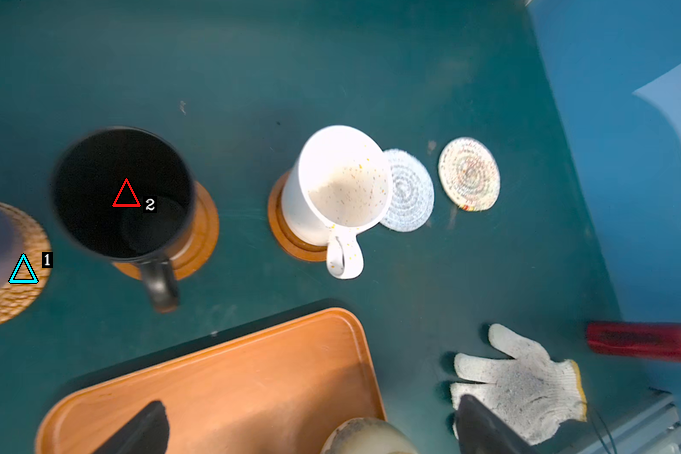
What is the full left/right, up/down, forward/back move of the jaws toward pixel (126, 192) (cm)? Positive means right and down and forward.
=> [-16.2, -0.8, 19.2]
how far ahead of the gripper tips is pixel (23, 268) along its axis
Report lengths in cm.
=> 16.1
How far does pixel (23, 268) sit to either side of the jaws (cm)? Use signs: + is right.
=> -25.1
